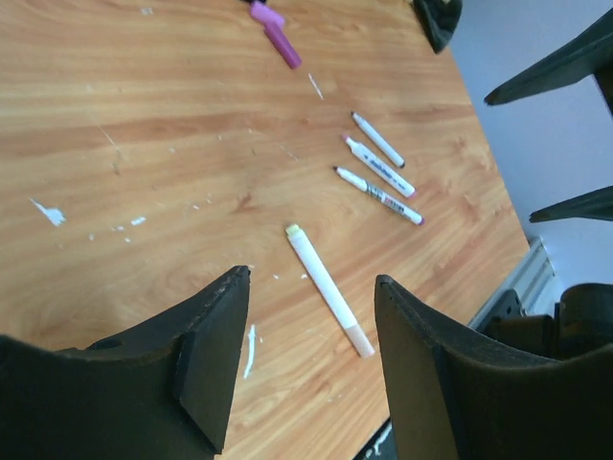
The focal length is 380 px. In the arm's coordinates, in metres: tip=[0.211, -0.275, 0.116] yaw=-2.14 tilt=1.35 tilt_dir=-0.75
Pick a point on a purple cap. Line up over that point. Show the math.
Purple cap: pixel (273, 31)
Spot straight below the gripper: (197, 317)
Error right in the picture: about 0.021 m
Error up in the picture: about 0.250 m
Picture right, in the arm's axes = (cos(yaw), sin(yaw)) = (cos(-2.14), sin(-2.14)) = (-0.539, -0.842)
Picture up, in the arm's axes = (-sin(yaw), cos(yaw)) = (0.842, -0.539)
Move = error right * picture right + error up * picture up = 0.021 * (-0.539, -0.842) + 0.250 * (0.842, -0.539) = (0.199, -0.152) m
Goal = tip + move = (0.211, -0.275) + (0.199, -0.152) = (0.410, -0.427) m
Distance to move = sqrt(0.199^2 + (-0.152)^2) = 0.250 m
Lined up already (within 0.02 m)? 0.250 >= 0.02, so no
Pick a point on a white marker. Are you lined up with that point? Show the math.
White marker: pixel (305, 251)
Spot straight below the gripper: (197, 317)
Error right in the picture: about 0.074 m
Error up in the picture: about 0.060 m
Picture right, in the arm's axes = (cos(yaw), sin(yaw)) = (cos(-2.14), sin(-2.14)) = (-0.539, -0.842)
Picture up, in the arm's axes = (-sin(yaw), cos(yaw)) = (0.842, -0.539)
Move = error right * picture right + error up * picture up = 0.074 * (-0.539, -0.842) + 0.060 * (0.842, -0.539) = (0.011, -0.095) m
Goal = tip + move = (0.211, -0.275) + (0.011, -0.095) = (0.222, -0.370) m
Distance to move = sqrt(0.011^2 + (-0.095)^2) = 0.096 m
Lined up (within 0.02 m)? 0.096 >= 0.02, so no
